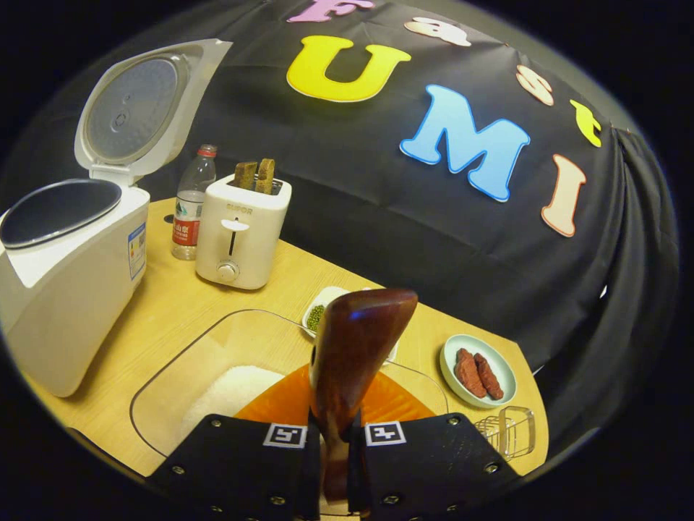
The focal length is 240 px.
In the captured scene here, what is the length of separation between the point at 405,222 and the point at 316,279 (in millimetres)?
292

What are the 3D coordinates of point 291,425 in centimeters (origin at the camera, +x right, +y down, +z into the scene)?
(-1.9, 6.8, 6.3)

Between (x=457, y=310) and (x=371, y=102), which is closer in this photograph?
(x=371, y=102)

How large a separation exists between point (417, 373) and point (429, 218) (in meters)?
0.43

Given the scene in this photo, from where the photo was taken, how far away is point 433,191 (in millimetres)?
548

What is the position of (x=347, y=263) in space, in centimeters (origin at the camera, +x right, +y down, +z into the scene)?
(0.1, 1.0, 64.3)

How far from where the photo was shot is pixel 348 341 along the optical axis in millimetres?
65

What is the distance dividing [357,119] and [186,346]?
622 mm

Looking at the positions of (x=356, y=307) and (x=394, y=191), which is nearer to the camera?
(x=356, y=307)

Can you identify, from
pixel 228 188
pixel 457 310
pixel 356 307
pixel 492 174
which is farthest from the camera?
pixel 457 310

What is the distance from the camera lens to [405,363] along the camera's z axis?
0.32m

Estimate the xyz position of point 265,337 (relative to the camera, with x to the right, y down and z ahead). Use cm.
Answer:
(-10.2, 11.1, 26.9)

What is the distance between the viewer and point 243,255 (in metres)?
0.29

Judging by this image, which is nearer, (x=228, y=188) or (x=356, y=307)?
(x=356, y=307)

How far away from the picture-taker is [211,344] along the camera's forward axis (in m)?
0.22

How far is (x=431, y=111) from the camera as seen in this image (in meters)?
0.47

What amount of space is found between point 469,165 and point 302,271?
20.62 inches

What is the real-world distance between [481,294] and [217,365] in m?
0.68

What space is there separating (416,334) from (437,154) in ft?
1.60

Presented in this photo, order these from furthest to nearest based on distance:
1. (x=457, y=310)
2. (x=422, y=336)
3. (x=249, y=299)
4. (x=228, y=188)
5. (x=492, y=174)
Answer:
(x=457, y=310) → (x=492, y=174) → (x=422, y=336) → (x=249, y=299) → (x=228, y=188)

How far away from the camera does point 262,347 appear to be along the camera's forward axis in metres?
0.25

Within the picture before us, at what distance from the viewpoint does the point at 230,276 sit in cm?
30.2

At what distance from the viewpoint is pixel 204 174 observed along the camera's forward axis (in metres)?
0.27
